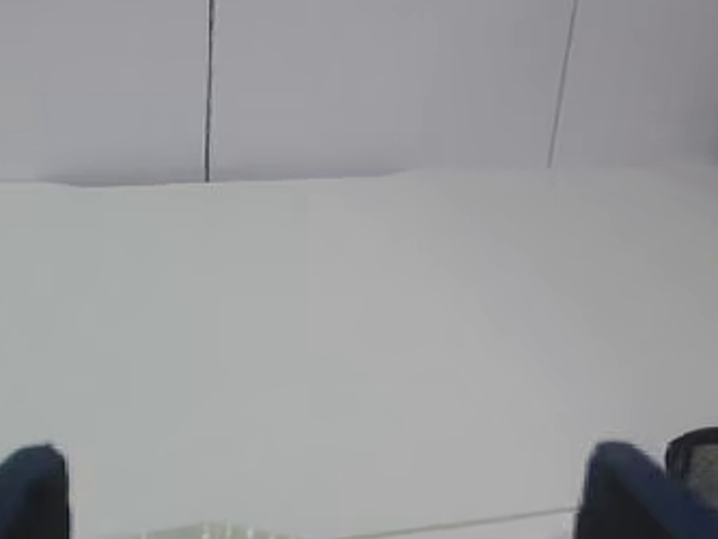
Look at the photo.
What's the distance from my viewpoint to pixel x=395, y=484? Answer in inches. 24.4 inches
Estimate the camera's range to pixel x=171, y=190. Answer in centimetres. 102.8 centimetres
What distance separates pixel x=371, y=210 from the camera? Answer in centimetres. 102.1 centimetres
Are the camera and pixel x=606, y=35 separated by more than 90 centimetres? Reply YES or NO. YES
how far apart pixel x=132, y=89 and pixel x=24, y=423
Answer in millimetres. 449 millimetres
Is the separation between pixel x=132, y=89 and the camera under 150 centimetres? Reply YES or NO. YES
